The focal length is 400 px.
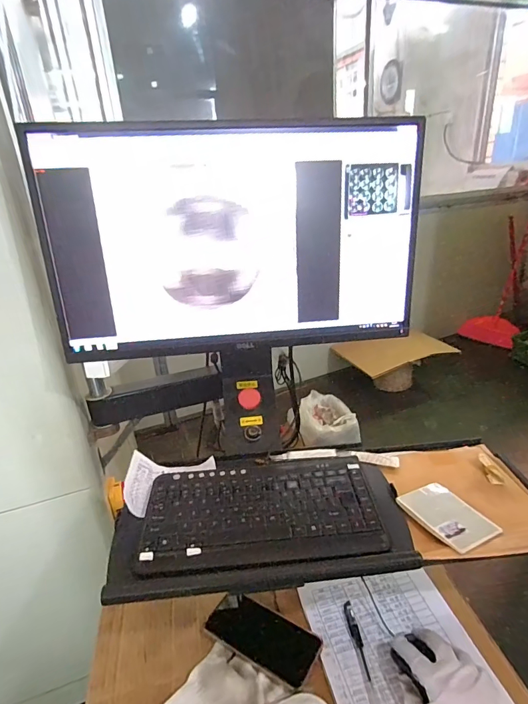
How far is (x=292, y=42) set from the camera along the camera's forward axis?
6.694 feet

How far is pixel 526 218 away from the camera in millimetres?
2371

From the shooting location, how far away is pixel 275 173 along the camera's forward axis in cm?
55.6

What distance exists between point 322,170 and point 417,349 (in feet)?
5.954

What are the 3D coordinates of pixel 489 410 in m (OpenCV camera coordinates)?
(1.098, 0.287, 1.935)

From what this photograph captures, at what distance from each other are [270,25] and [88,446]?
229.2cm

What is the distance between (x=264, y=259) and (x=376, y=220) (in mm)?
178

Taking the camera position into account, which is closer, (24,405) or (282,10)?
(24,405)

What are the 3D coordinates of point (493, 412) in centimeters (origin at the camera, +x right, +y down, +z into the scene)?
(111.1, 29.5, 192.2)

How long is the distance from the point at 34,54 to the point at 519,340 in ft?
8.495

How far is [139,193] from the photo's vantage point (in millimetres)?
546

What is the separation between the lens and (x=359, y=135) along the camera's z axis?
21.55 inches

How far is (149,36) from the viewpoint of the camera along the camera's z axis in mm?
2212

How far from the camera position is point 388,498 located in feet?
1.834

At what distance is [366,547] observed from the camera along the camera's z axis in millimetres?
492

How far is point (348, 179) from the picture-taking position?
1.878ft

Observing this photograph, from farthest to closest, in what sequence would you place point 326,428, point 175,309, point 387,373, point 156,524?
point 387,373 > point 326,428 > point 175,309 > point 156,524

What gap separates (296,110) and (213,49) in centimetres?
59.1

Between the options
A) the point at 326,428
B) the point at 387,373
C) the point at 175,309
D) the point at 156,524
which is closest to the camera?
the point at 156,524

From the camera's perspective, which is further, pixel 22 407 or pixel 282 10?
pixel 282 10

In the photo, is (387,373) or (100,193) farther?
(387,373)

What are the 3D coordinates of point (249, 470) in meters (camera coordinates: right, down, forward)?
(-0.023, 0.179, 0.603)

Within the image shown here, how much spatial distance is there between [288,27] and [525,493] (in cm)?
233.2
